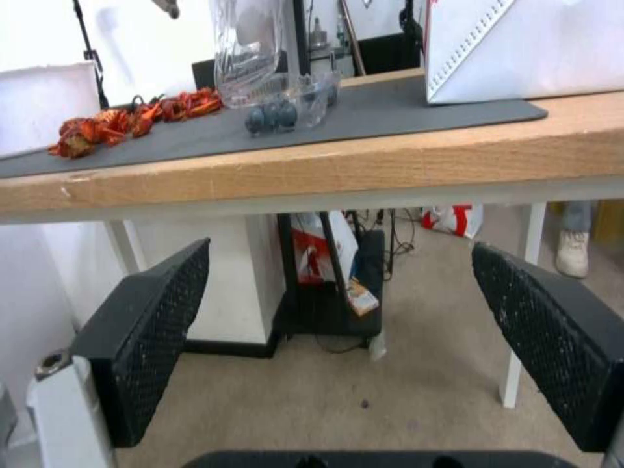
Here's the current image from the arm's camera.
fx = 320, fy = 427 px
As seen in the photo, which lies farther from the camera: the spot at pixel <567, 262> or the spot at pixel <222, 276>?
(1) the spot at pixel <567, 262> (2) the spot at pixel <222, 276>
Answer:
1
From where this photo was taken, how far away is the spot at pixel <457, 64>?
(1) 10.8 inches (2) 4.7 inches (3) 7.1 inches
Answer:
1
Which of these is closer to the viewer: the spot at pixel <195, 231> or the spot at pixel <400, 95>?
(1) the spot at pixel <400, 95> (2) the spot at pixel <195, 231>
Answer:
1
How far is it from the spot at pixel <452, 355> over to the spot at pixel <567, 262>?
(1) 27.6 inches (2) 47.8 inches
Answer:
1
